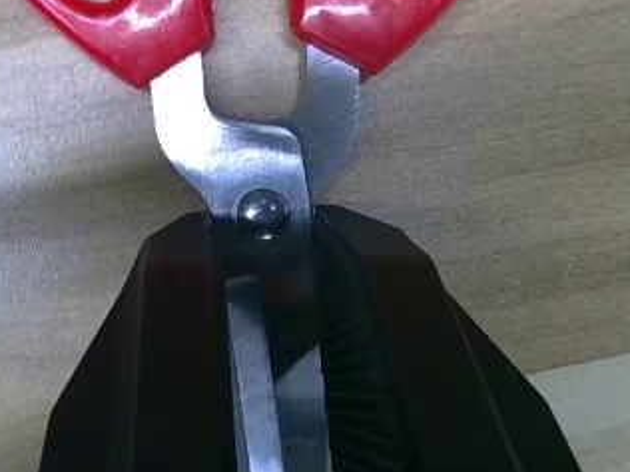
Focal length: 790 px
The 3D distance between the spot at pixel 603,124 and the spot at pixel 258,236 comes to 2 inches.
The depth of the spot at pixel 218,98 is 4 inches.
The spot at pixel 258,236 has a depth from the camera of 4 inches.
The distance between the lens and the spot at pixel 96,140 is 4 inches.
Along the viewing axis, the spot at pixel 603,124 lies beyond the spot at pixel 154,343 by 2 inches.
